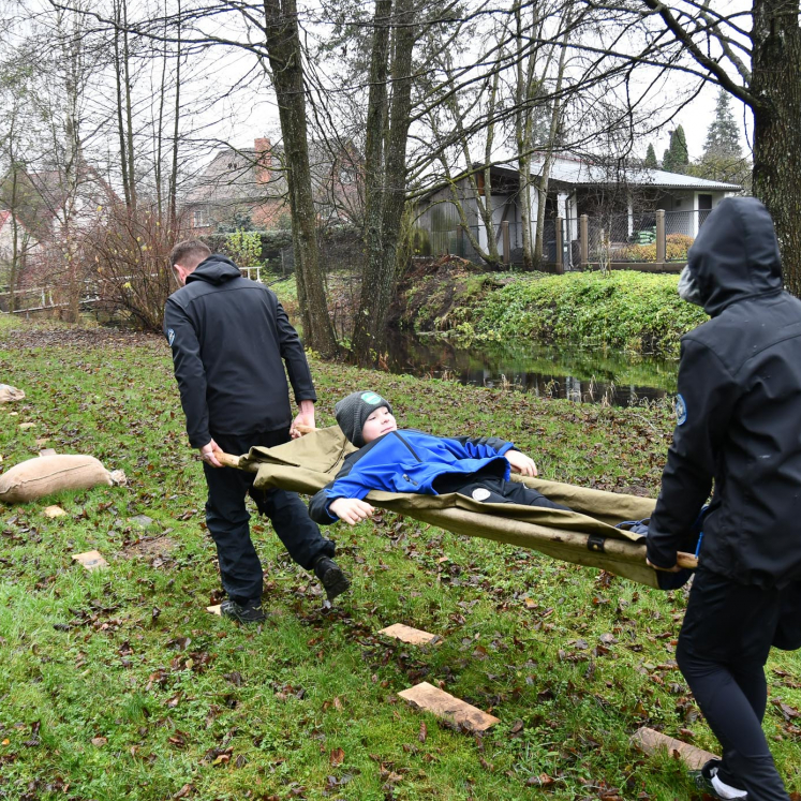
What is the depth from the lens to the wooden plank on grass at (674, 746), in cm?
340.8
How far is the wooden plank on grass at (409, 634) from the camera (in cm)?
455.5
